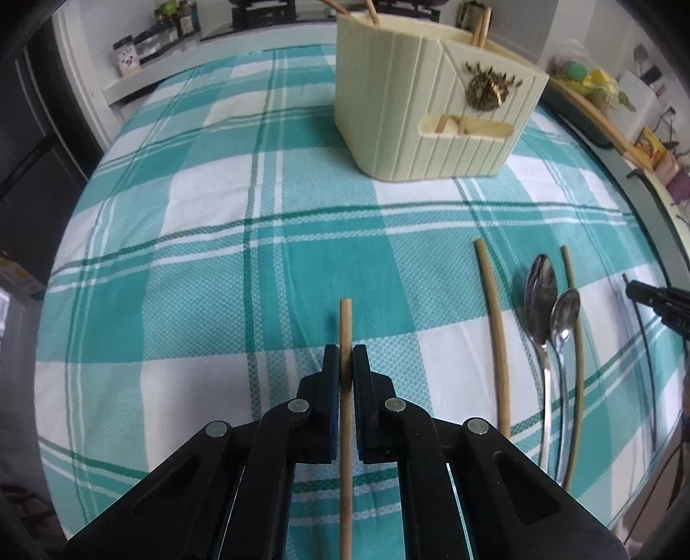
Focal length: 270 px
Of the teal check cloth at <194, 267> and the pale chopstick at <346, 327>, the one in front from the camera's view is the pale chopstick.
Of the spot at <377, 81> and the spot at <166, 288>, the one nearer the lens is the spot at <377, 81>.
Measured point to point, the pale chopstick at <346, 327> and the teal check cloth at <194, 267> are 0.11 m apart.
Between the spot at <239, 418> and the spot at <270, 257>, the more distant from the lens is the spot at <270, 257>.
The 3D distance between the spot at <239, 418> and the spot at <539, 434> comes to 0.18 m.
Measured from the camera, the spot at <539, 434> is 0.12 m away.
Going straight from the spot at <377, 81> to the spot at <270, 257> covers 0.13 m.
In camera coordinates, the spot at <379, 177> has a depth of 0.20 m.
